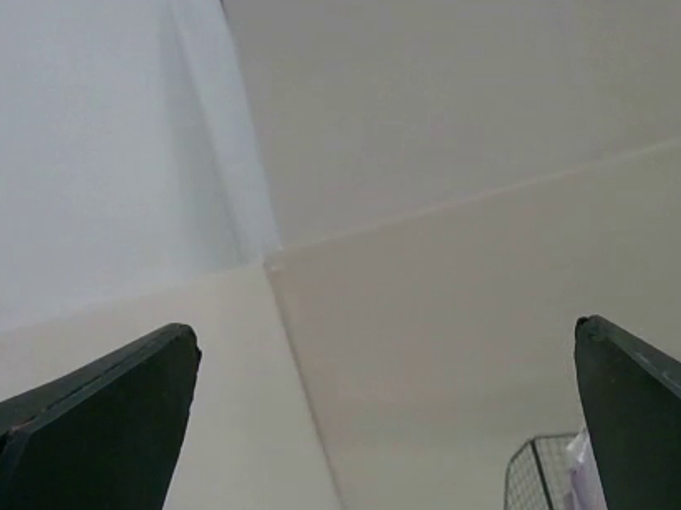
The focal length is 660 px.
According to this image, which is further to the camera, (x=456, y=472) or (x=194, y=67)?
(x=194, y=67)

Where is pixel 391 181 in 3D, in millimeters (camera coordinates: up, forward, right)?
(115, 1024, 82)

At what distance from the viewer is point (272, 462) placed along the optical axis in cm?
113.0

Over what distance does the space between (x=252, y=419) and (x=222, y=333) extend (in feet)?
0.505

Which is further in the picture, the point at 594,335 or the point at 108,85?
the point at 108,85

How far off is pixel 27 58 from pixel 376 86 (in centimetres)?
51.3

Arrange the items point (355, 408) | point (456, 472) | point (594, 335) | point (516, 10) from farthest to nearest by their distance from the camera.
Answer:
point (355, 408), point (456, 472), point (516, 10), point (594, 335)

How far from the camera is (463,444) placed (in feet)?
3.283

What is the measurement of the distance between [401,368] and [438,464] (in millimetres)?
164

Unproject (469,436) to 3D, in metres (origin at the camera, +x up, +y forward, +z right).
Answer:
(-0.278, 0.988, 0.198)

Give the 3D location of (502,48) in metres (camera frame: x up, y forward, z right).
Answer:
(0.279, 0.863, 0.219)

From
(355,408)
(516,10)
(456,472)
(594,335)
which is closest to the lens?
(594,335)

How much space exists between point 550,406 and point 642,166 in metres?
0.352

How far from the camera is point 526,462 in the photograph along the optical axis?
0.923 m

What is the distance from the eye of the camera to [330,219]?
1.122 m

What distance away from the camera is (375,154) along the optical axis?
1035 mm

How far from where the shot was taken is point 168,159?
1.124 m

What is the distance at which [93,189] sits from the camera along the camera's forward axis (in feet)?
3.359

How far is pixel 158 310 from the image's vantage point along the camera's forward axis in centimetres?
105.3

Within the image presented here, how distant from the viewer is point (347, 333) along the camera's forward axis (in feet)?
3.682

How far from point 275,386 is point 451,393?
1.083 feet

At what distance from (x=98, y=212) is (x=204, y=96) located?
0.306m
